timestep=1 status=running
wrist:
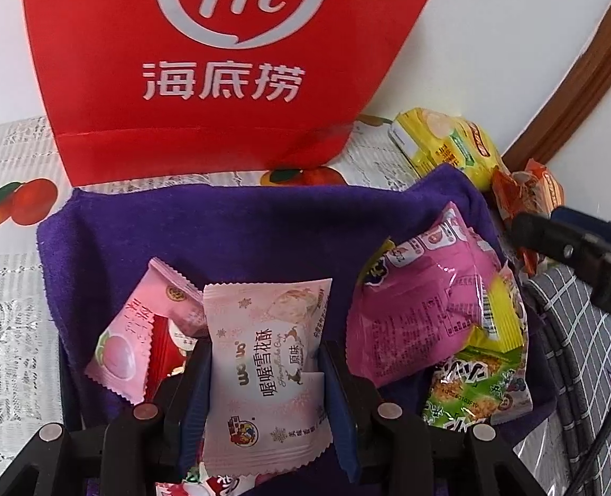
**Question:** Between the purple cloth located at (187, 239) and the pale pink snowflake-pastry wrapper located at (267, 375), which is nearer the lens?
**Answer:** pale pink snowflake-pastry wrapper

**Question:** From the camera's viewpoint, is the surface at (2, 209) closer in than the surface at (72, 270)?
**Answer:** nope

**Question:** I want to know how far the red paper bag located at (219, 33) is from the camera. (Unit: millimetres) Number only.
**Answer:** 138

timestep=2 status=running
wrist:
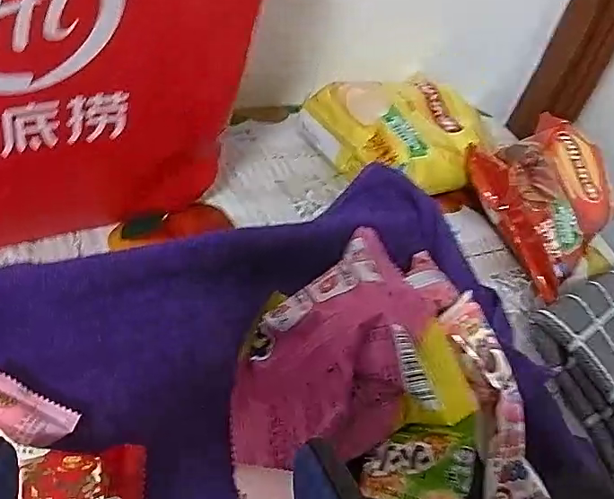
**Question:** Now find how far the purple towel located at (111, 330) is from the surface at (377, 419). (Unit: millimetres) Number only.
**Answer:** 134

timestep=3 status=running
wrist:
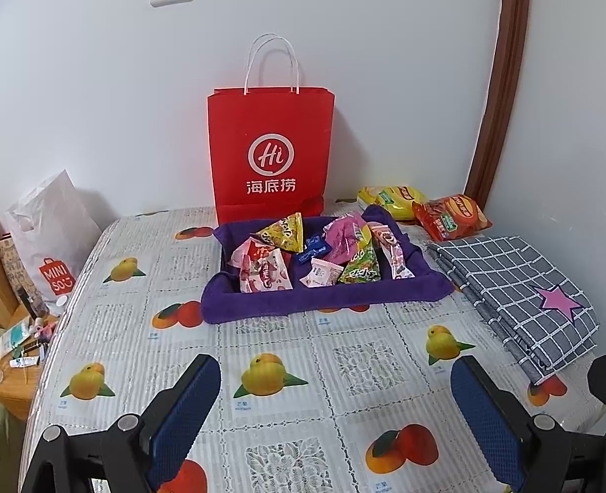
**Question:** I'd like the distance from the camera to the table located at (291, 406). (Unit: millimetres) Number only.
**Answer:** 301

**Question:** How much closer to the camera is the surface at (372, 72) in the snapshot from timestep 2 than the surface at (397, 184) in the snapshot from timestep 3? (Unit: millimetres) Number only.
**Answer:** 282

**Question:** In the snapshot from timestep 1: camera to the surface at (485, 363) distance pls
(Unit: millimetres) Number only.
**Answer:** 163

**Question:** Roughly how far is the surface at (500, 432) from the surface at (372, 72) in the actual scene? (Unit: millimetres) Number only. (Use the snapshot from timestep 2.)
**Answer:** 342

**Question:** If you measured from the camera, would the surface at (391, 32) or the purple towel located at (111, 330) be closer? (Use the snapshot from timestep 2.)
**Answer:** purple towel located at (111, 330)

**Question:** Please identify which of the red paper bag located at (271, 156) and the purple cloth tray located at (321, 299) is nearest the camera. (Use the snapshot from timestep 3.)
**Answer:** purple cloth tray

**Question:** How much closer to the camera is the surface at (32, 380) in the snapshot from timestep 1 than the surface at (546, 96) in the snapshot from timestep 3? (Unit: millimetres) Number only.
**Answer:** 370

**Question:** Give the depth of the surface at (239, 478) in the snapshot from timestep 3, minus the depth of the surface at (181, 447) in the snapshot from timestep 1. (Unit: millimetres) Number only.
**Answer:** 166

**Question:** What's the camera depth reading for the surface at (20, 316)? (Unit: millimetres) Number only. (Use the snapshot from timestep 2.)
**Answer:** 230

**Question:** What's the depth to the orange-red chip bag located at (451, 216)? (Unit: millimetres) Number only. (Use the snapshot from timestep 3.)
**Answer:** 607

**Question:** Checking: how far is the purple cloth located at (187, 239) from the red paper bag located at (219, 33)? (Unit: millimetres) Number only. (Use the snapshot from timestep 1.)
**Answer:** 120

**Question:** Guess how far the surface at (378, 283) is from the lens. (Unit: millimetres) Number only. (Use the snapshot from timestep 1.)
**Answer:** 192

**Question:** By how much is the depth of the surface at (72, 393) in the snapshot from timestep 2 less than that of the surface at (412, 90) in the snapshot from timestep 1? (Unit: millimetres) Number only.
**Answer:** 130

